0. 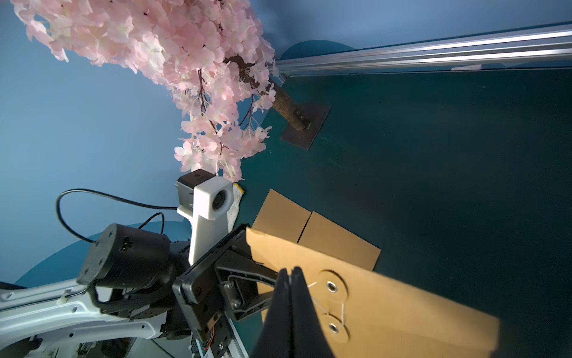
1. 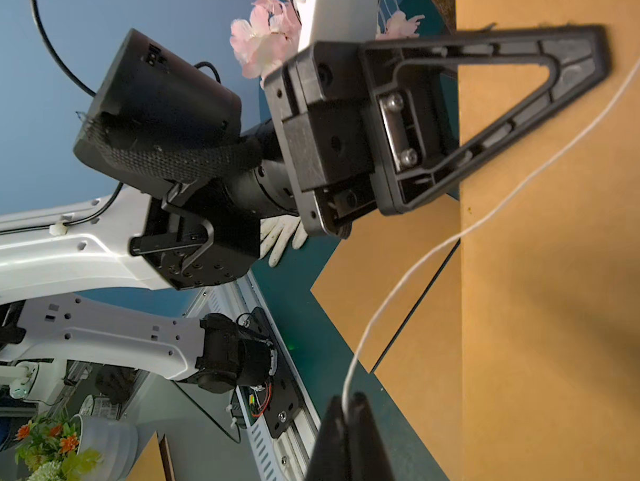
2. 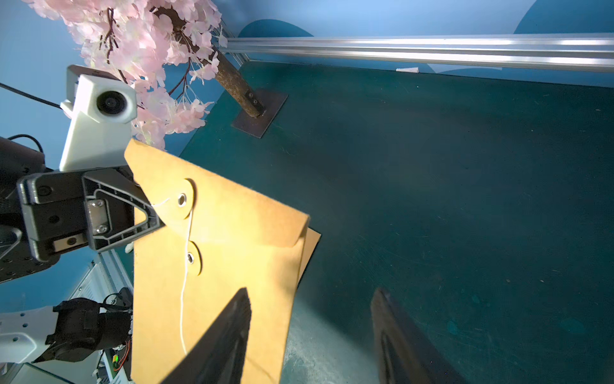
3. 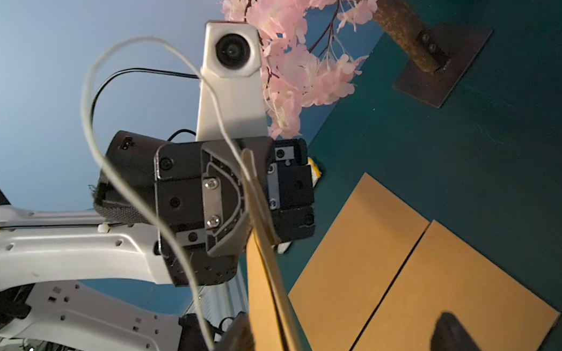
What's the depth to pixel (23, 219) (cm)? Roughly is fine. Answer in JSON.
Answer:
{"value_cm": 39}
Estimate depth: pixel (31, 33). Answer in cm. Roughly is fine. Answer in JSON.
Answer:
{"value_cm": 67}
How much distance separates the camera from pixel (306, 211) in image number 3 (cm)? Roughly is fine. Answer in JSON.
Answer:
{"value_cm": 23}
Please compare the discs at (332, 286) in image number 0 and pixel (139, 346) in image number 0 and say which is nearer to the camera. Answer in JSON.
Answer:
{"value": "discs at (332, 286) in image number 0"}
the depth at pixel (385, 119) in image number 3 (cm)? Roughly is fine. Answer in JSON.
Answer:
{"value_cm": 64}
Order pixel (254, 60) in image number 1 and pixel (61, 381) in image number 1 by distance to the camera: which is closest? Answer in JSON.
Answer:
{"value": "pixel (254, 60) in image number 1"}
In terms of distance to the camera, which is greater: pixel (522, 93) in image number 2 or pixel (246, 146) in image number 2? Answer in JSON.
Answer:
{"value": "pixel (246, 146) in image number 2"}
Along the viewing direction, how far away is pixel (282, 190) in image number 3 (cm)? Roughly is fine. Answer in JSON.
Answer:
{"value_cm": 22}
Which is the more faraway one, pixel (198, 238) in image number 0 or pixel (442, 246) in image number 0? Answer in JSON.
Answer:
{"value": "pixel (442, 246) in image number 0"}
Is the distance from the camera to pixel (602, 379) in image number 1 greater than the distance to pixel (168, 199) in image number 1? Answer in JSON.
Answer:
{"value": false}
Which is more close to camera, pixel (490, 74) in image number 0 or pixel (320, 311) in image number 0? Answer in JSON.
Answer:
{"value": "pixel (320, 311) in image number 0"}
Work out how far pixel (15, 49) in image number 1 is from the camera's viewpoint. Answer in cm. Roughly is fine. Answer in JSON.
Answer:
{"value_cm": 51}
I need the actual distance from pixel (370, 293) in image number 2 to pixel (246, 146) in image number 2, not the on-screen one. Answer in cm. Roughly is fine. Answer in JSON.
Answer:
{"value_cm": 46}
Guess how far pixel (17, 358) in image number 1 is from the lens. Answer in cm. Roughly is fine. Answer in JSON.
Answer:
{"value_cm": 36}
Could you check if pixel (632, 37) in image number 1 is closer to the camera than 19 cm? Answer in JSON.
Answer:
{"value": true}
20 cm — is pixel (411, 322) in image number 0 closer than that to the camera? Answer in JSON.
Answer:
{"value": true}
